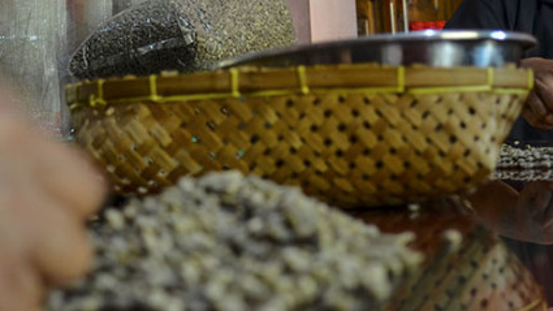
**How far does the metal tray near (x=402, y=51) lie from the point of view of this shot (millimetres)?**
Roughly 1146 millimetres from the viewpoint.

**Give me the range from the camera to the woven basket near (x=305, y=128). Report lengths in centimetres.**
112.6 centimetres or so.

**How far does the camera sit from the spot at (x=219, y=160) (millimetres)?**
Looks like 1148 millimetres.

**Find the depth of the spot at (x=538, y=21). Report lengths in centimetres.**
I'd estimate 246.4 centimetres.

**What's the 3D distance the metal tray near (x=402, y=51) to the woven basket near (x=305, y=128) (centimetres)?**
~10.9 centimetres

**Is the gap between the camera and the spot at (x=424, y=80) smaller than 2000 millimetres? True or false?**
true

